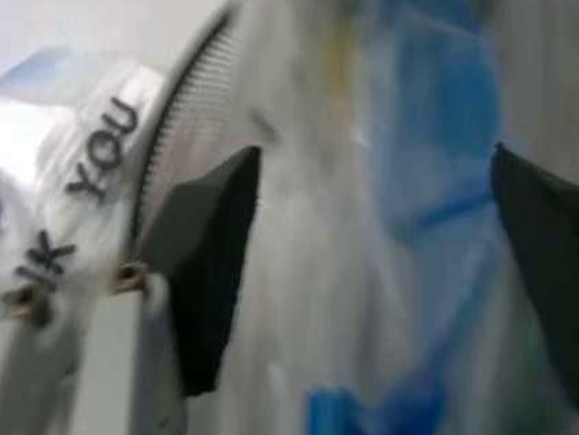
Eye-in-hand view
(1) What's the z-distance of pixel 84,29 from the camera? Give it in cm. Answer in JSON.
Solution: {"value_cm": 50.1}
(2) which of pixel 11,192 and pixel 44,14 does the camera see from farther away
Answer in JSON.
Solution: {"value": "pixel 44,14"}
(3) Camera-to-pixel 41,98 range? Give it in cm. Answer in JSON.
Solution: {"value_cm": 41.4}
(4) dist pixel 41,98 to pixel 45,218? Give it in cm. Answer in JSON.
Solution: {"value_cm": 8.4}
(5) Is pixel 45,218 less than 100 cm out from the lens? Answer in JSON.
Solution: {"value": true}
